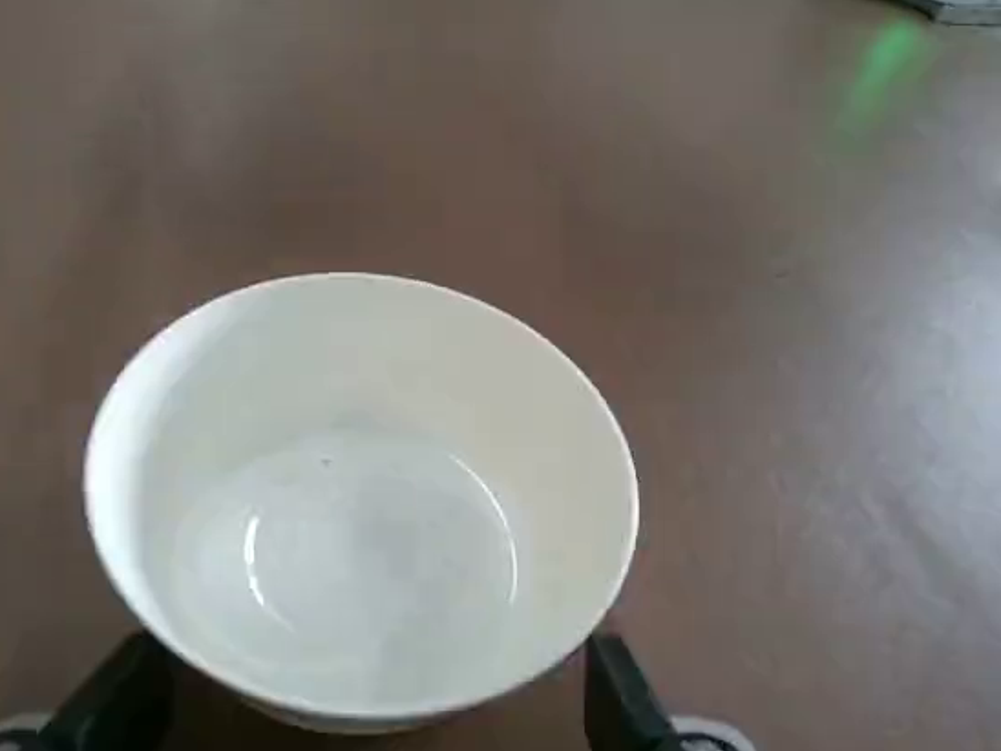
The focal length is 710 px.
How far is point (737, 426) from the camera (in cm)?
24.2
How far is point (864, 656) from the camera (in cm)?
19.0
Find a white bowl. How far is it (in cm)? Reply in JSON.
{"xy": [362, 490], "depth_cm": 19.9}
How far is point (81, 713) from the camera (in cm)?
10.9
